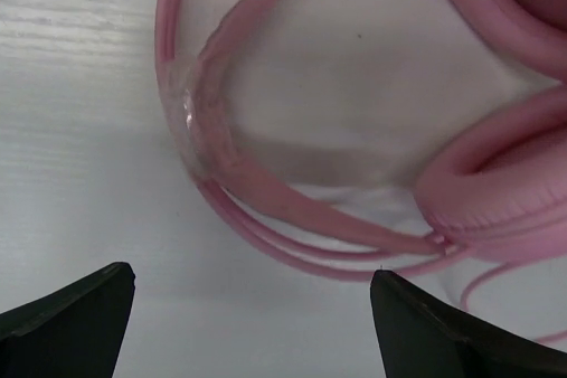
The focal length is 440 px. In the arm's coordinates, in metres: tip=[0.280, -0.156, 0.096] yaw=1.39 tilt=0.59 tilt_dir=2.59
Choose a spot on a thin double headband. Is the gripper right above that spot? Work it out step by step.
Thin double headband: at (285, 204)
Going straight down, the gripper lands at: (221, 211)
Gap right in the picture ≈ 0.024 m
Gap up in the picture ≈ 0.012 m
Picture right, in the arm's axes = (cos(yaw), sin(yaw)) = (cos(1.39), sin(1.39)) = (0.180, 0.984)
Picture up, in the arm's axes = (-sin(yaw), cos(yaw)) = (-0.984, 0.180)
Move = gap right × picture right + gap up × picture up = 0.024 × (0.180, 0.984) + 0.012 × (-0.984, 0.180) = (-0.007, 0.026) m
New position = tip + move = (0.280, -0.156) + (-0.007, 0.026) = (0.273, -0.130) m
Distance to move = √((-0.007)² + 0.026²) = 0.027 m
Lined up (within 0.02 m)? 0.027 ≥ 0.02, so no
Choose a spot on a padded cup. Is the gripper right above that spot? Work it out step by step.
Padded cup: at (536, 183)
Going straight down, the gripper lands at: (221, 211)
Gap right in the picture ≈ 0.108 m
Gap up in the picture ≈ 0.027 m
Picture right, in the arm's axes = (cos(yaw), sin(yaw)) = (cos(1.39), sin(1.39)) = (0.180, 0.984)
Picture up, in the arm's axes = (-sin(yaw), cos(yaw)) = (-0.984, 0.180)
Move = gap right × picture right + gap up × picture up = 0.108 × (0.180, 0.984) + 0.027 × (-0.984, 0.180) = (-0.007, 0.111) m
New position = tip + move = (0.280, -0.156) + (-0.007, 0.111) = (0.273, -0.045) m
Distance to move = √((-0.007)² + 0.111²) = 0.111 m
Lined up (within 0.02 m)? 0.111 ≥ 0.02, so no
